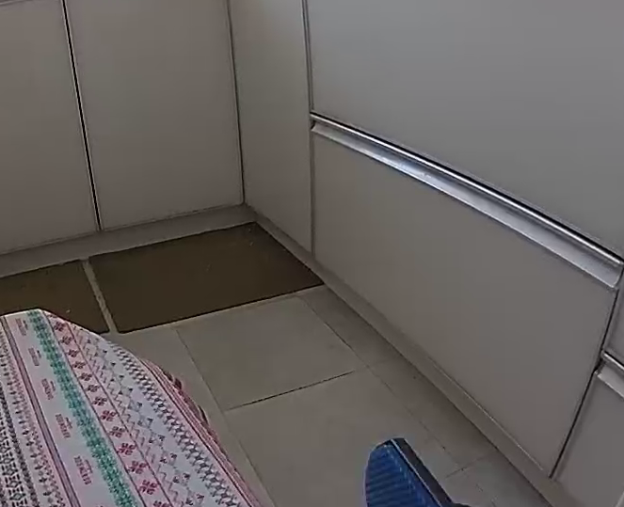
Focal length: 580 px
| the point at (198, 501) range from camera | 48 cm. |
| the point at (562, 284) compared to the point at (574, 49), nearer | The point at (574, 49). |
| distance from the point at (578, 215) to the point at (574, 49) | 19 cm. |
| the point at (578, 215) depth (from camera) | 64 cm. |
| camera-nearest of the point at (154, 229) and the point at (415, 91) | The point at (415, 91). |
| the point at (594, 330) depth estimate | 64 cm. |
